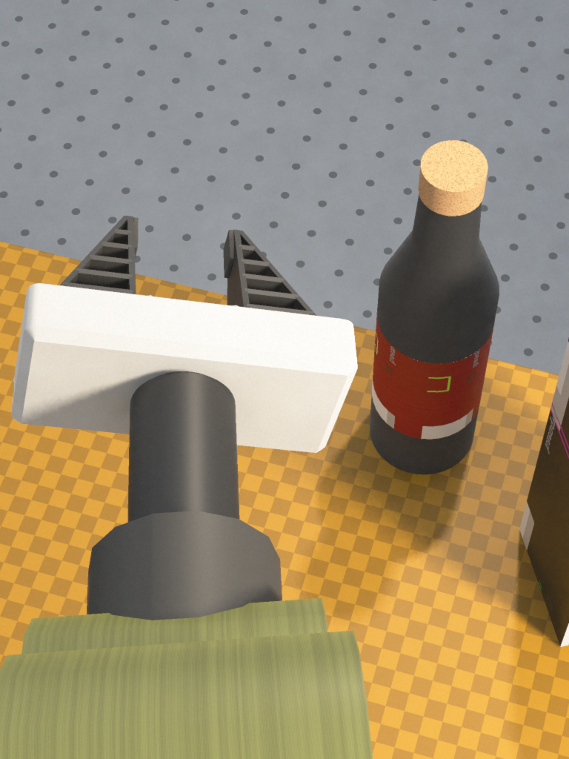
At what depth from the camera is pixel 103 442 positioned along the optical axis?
877 mm

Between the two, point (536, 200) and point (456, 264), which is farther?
point (536, 200)

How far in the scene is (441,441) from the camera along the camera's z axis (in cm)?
83.3

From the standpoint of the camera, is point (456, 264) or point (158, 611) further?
point (456, 264)

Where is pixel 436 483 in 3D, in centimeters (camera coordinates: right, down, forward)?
(8.5, 5.8, 86.0)

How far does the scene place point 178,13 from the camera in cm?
233.5

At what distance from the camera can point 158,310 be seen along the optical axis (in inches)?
23.04

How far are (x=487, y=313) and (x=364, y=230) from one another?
4.489 ft

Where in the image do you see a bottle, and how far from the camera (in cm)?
(435, 320), 74.1 cm

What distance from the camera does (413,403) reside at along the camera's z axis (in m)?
0.802

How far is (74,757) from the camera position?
38.6 cm

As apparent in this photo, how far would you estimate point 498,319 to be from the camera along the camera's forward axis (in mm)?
2025

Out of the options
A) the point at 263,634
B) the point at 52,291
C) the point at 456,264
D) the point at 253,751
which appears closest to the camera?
the point at 253,751

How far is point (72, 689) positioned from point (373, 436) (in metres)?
0.480

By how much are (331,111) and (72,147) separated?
378 millimetres

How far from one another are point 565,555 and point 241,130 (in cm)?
152.8

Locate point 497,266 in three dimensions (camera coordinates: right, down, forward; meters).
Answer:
(0.288, -0.153, 2.072)

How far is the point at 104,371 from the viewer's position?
58.3 centimetres
